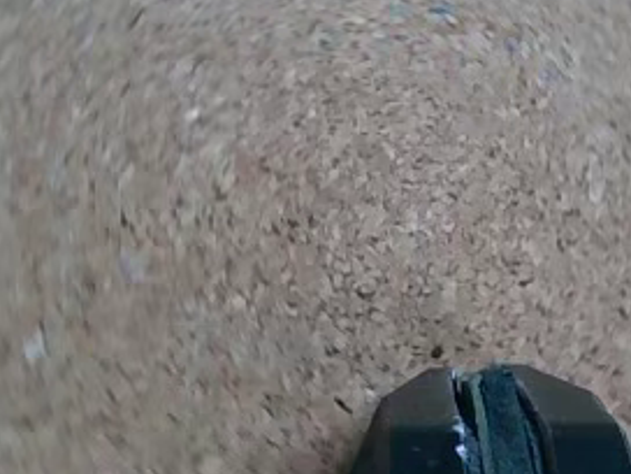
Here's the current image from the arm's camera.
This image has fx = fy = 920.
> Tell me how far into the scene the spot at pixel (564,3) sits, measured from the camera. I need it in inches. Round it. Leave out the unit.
6
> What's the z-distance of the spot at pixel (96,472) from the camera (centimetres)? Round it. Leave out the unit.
10
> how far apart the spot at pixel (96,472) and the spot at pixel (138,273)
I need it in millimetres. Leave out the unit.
25
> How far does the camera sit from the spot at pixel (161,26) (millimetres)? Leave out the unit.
136
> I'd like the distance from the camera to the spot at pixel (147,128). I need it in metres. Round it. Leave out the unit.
0.13
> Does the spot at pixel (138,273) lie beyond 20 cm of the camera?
no
